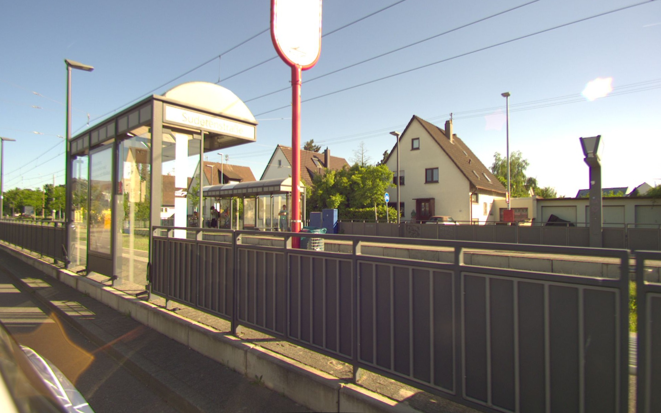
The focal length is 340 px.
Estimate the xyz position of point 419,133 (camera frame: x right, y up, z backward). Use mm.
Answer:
(8154, 6073, -29862)

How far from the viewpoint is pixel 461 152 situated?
33554 millimetres

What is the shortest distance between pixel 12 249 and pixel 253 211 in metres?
11.5

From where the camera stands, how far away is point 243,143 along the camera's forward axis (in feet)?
20.1

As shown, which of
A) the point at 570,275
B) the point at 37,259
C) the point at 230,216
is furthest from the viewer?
the point at 230,216

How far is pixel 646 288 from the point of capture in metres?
6.25

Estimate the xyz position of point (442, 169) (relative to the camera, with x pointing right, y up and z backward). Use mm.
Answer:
(9664, 2859, -28439)

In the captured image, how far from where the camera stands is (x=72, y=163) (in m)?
7.31

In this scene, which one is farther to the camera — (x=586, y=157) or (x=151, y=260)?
(x=586, y=157)

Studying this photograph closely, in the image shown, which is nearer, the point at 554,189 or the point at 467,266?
the point at 467,266

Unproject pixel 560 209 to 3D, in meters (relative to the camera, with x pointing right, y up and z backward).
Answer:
(18.02, -0.34, -26.29)

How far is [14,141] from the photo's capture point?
1616 cm

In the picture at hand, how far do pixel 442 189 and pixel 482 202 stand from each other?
4.09m

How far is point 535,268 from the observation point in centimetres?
899

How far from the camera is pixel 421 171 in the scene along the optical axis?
97.0 feet

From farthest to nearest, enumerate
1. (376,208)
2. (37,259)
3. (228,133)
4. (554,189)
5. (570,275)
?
(554,189), (376,208), (37,259), (570,275), (228,133)

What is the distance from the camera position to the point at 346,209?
99.0ft

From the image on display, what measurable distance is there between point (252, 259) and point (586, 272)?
29.4 ft

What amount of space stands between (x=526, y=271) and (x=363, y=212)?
18297mm

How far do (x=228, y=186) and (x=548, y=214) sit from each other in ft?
79.0

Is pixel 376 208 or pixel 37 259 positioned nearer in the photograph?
pixel 37 259

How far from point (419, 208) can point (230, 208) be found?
16.2 meters

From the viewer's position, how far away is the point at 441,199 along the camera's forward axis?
28.4 meters
